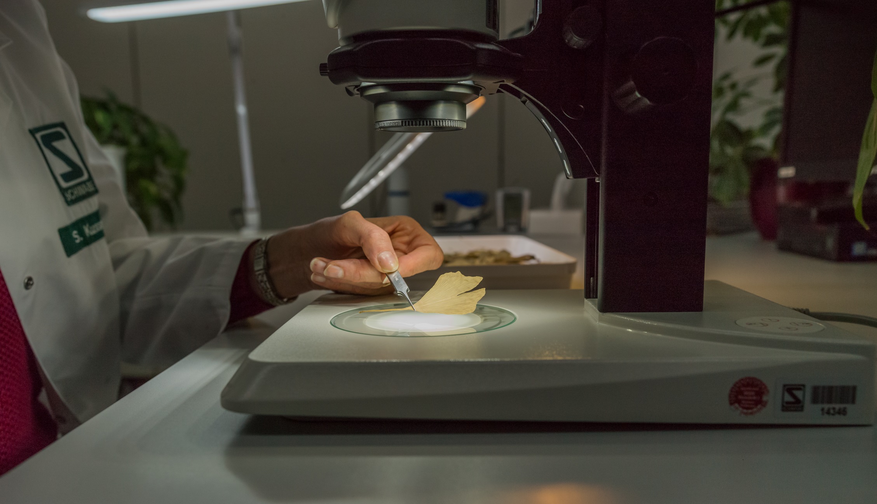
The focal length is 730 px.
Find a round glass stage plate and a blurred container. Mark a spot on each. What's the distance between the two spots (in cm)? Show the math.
Round glass stage plate: pixel (420, 321), depth: about 44.5 cm
Blurred container: pixel (503, 273), depth: about 66.4 cm
Offset across the image: about 7.4 cm
Depth offset = 66.4 - 44.5 = 21.9 cm
Total distance = sqrt(offset across the image^2 + depth offset^2) = sqrt(7.4^2 + 21.9^2) = 23.1 cm
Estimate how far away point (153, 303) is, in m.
0.625
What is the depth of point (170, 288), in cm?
62.1
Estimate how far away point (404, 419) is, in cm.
37.0
